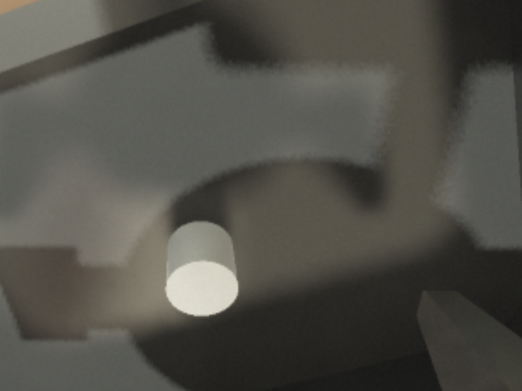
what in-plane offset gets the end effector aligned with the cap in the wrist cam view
2 millimetres right / 5 millimetres up
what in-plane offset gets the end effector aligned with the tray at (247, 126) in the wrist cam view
11 millimetres right / 32 millimetres up
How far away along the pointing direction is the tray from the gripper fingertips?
16 millimetres
